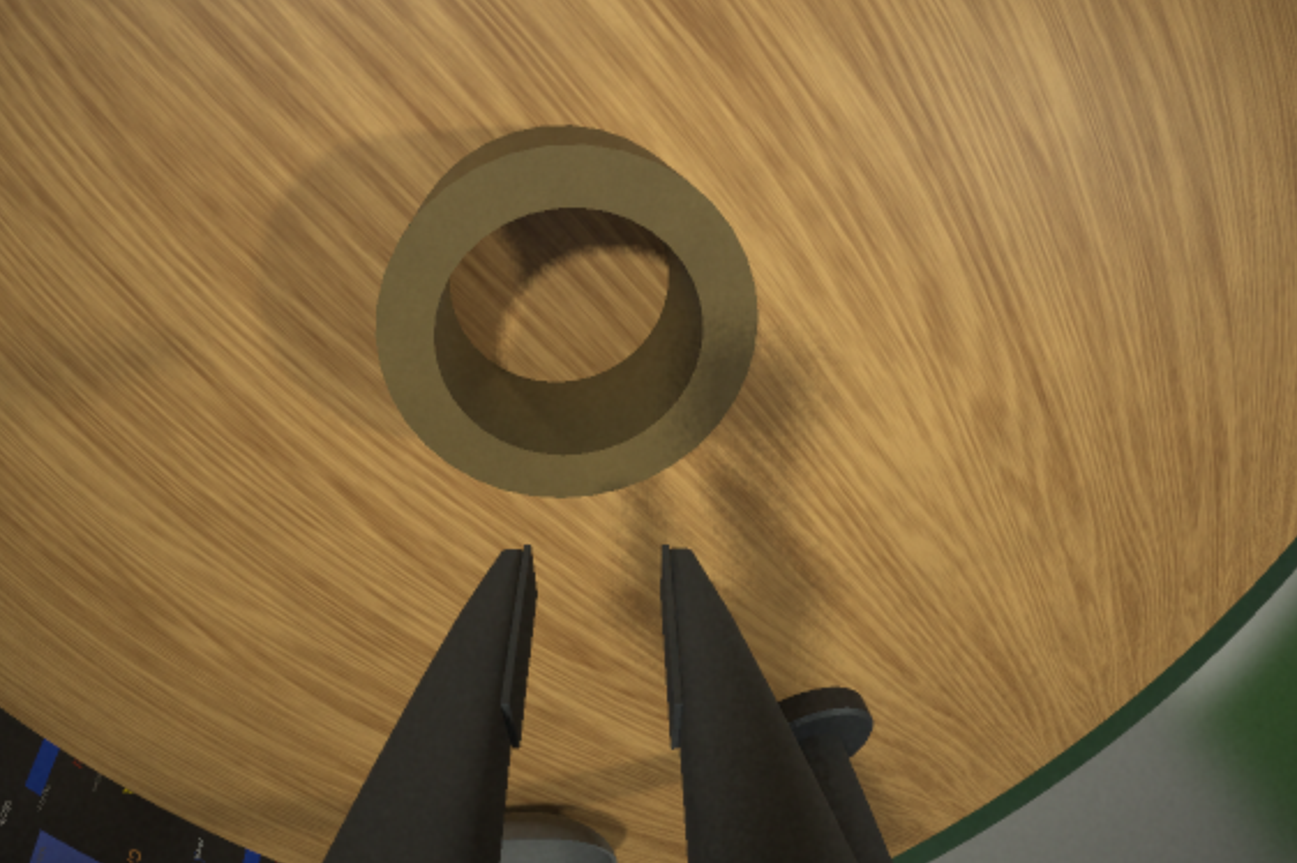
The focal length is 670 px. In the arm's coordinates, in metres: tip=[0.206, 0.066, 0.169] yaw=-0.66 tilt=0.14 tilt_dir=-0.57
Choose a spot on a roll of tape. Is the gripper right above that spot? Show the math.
Roll of tape: at (598, 409)
Going straight down, the gripper lands at: (555, 307)
Offset right in the image ~ 0.012 m
Offset up in the image ~ -0.027 m
Image right, in the arm's axes = (cos(yaw), sin(yaw)) = (cos(-0.66), sin(-0.66)) = (0.790, -0.613)
Image up, in the arm's axes = (-sin(yaw), cos(yaw)) = (0.613, 0.790)
Move = offset right * image right + offset up * image up = 0.012 * (0.790, -0.613) + (-0.027) * (0.613, 0.790) = (-0.007, -0.029) m
Target = tip + move = (0.206, 0.066) + (-0.007, -0.029) = (0.199, 0.037) m
Distance to move = sqrt((-0.007)**2 + (-0.029)**2) = 0.030 m
Lined up (within 0.02 m)? 0.030 >= 0.02, so no
